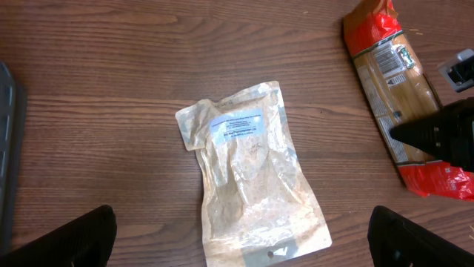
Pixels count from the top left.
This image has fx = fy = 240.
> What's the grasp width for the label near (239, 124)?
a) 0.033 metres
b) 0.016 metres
a) 0.033 metres
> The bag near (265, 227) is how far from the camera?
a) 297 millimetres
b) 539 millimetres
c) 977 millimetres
a) 297 millimetres
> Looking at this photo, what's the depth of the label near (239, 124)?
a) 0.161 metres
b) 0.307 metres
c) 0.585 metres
b) 0.307 metres
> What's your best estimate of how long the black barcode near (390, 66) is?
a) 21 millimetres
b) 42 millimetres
b) 42 millimetres
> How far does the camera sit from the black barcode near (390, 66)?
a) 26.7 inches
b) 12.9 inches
b) 12.9 inches
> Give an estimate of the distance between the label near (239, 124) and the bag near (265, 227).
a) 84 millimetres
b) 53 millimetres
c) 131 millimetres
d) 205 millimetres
c) 131 millimetres
